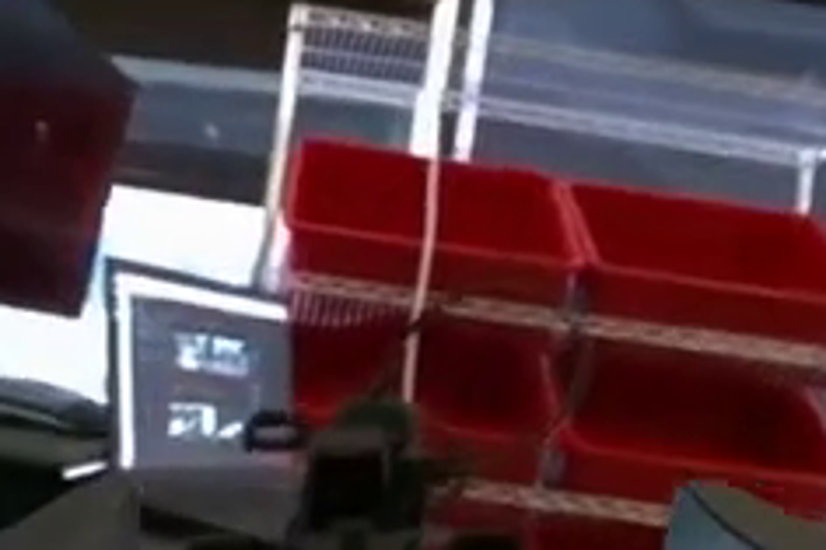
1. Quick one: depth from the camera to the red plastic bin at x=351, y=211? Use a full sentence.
From the lens, the red plastic bin at x=351, y=211 is about 225.4 centimeters away.
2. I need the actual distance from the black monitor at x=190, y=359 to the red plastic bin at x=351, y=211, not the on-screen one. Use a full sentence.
The direct distance between the black monitor at x=190, y=359 and the red plastic bin at x=351, y=211 works out to 93.7 centimeters.
